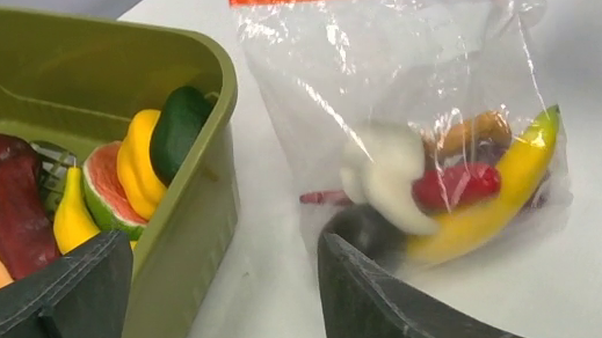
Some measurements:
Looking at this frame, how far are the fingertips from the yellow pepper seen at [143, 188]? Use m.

0.252 metres

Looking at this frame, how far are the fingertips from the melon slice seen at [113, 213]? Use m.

0.278 metres

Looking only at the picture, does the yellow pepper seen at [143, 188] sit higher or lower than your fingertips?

higher

